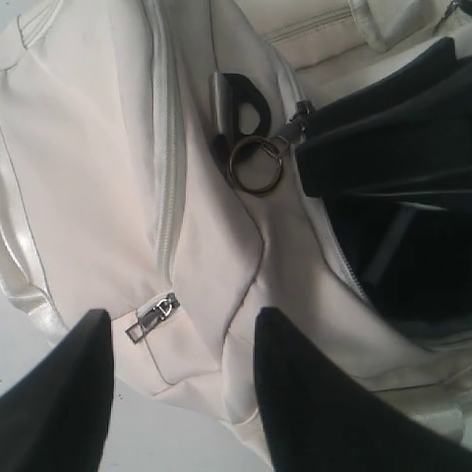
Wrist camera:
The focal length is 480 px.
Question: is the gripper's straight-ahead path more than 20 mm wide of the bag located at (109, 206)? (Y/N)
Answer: Y

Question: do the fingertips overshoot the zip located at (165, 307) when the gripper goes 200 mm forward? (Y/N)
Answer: Y

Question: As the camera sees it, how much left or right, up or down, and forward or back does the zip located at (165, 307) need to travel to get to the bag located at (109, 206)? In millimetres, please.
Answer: 36 mm to the left; 62 mm up; 8 mm forward

